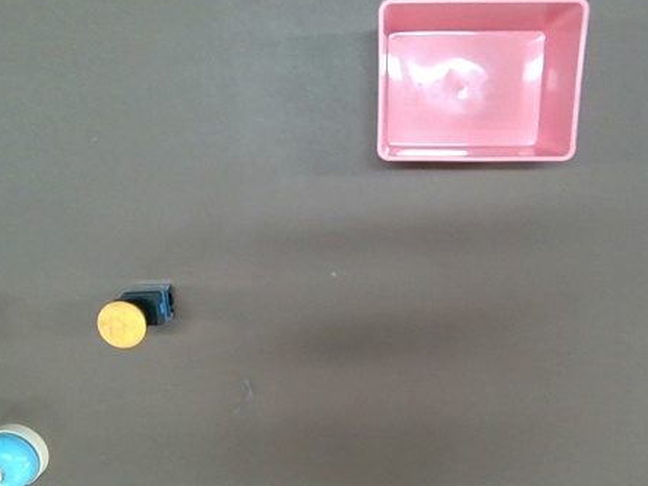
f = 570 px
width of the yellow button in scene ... 0.04 meters
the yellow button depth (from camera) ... 0.45 meters
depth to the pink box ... 0.46 meters
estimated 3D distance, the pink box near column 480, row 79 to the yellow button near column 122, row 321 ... 0.35 meters
